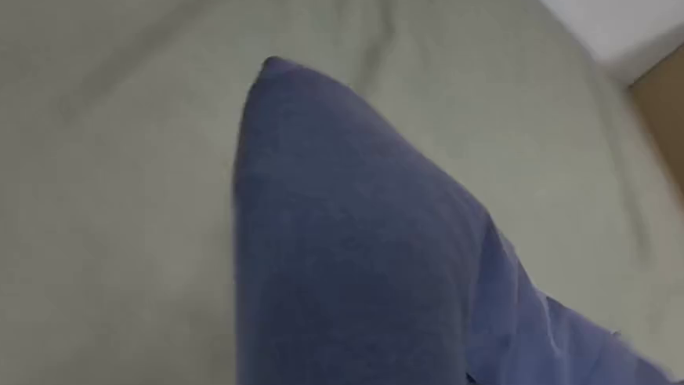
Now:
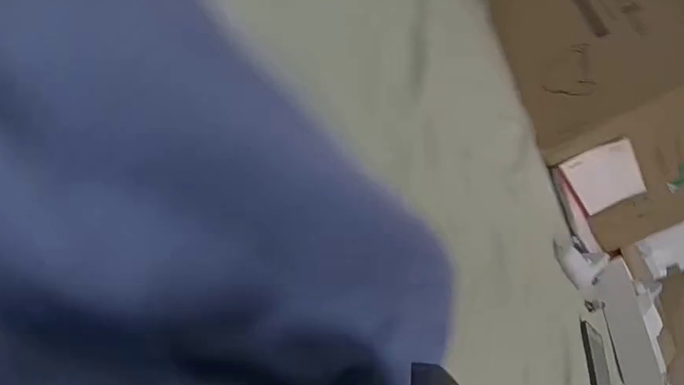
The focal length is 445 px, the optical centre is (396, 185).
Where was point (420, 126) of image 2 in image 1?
[657, 291]
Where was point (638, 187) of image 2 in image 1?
out of view
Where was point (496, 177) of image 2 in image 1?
out of view
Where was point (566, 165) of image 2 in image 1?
out of view
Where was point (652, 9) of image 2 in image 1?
out of view
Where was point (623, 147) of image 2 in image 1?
out of view
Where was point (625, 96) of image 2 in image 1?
out of view
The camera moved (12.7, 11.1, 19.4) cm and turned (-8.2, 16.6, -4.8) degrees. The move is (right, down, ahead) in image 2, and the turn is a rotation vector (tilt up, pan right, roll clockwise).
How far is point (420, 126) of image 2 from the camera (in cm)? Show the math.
In image 1: (657, 291)
Lens distortion: too large to triangulate
Depth by eye ≈ 31.9 cm
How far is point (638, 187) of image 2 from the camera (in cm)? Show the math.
In image 1: out of view, so can't triangulate
Depth by eye ≈ 86.3 cm
